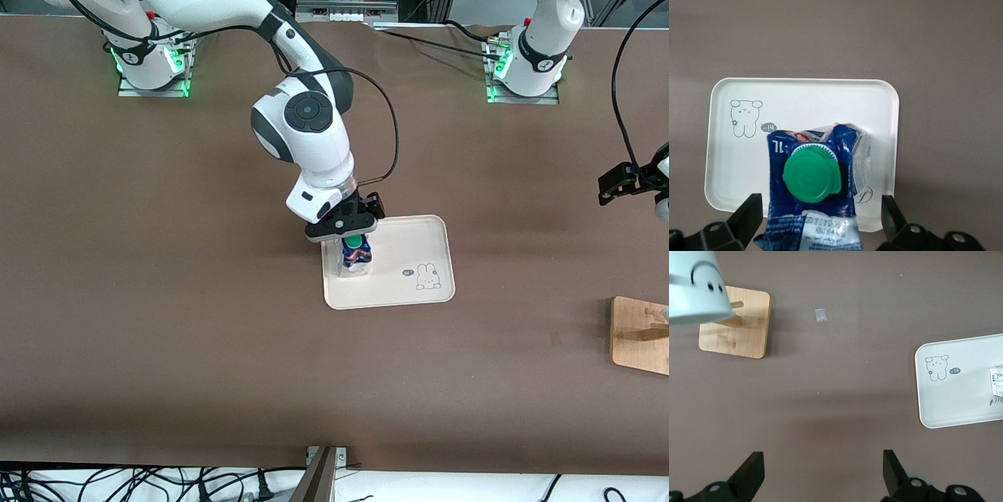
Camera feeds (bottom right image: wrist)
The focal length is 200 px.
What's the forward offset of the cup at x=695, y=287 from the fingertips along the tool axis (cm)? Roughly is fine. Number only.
7
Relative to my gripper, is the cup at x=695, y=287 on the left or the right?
left
